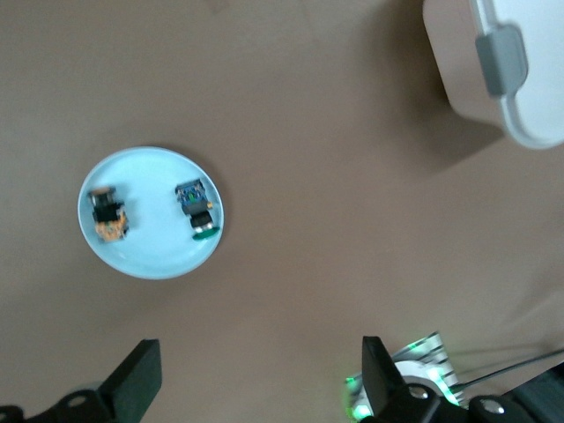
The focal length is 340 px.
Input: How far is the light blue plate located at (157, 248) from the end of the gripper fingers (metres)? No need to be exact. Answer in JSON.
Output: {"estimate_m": 0.36}
